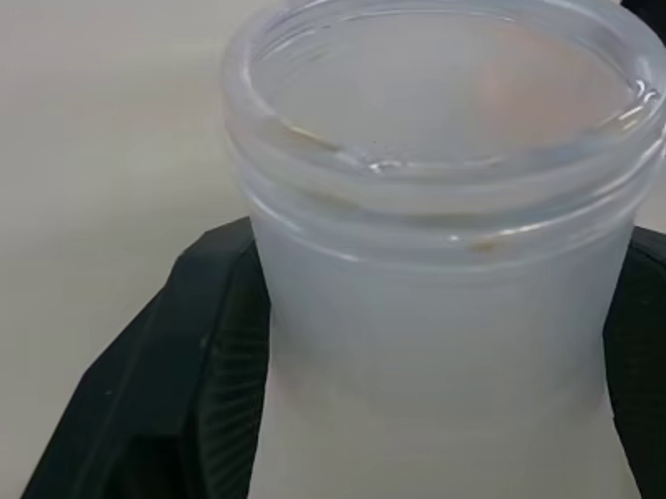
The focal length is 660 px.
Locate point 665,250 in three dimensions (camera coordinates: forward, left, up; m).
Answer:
(0.075, -0.039, 0.000)

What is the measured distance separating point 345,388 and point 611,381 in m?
0.03

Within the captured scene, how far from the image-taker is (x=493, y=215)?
60 millimetres

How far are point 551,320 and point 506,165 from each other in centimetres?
2.2

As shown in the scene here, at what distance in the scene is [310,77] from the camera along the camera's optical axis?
0.08 metres

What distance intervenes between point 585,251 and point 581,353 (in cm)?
1.9

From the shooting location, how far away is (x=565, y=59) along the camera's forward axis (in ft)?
0.27

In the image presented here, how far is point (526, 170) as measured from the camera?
59 mm

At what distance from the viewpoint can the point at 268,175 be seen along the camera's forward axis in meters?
0.07

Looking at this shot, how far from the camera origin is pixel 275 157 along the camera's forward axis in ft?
0.21

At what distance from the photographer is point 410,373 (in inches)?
3.06

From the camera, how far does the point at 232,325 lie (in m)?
0.07

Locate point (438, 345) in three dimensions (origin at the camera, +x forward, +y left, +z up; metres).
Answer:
(0.073, -0.012, -0.010)

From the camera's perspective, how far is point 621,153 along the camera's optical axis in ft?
0.20

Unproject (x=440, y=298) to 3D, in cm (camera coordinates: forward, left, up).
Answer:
(6.7, -1.1, -0.5)
